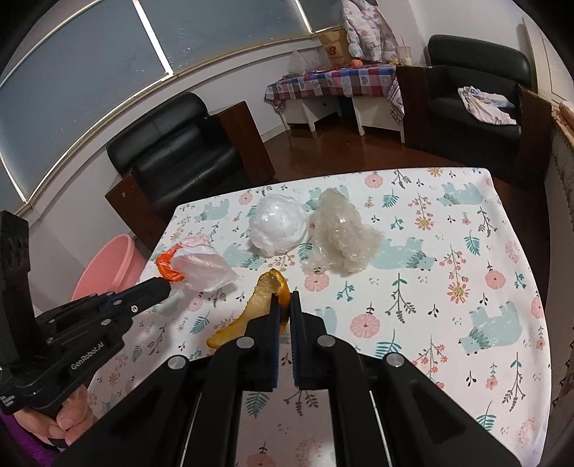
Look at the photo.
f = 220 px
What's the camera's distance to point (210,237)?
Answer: 30.1cm
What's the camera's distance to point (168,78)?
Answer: 116.3cm
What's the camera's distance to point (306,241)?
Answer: 23.5cm
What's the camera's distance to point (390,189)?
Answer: 23.9cm
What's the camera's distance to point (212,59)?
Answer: 125.8cm
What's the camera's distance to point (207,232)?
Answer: 31.1cm
